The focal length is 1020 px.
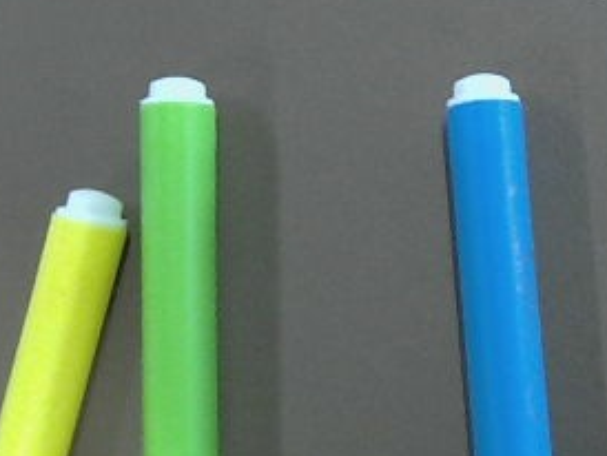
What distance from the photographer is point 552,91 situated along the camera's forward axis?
21.3 cm

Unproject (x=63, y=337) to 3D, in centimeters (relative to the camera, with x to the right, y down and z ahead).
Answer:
(-4.9, 2.2, 22.5)

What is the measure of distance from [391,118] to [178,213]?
0.049 m

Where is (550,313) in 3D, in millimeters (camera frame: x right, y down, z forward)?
(51, 18, 211)

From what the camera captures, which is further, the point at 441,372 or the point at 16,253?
the point at 16,253

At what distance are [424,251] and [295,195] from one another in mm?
31

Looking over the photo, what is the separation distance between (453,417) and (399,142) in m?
0.059

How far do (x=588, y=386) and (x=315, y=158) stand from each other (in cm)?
7.6

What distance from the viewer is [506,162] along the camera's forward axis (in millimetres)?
202

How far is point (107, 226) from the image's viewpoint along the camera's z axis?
22.5 cm

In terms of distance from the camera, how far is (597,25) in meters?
0.211

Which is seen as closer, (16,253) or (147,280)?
(147,280)

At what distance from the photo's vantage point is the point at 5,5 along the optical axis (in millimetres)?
245

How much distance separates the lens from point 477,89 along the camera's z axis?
0.205 metres

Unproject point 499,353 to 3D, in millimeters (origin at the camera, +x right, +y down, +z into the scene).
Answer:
(39, 25, 201)

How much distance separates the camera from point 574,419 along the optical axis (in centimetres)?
20.9

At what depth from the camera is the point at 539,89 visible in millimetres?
214

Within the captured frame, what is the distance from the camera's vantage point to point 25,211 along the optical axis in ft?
0.792

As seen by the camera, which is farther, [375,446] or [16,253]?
[16,253]

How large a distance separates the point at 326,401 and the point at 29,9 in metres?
0.112
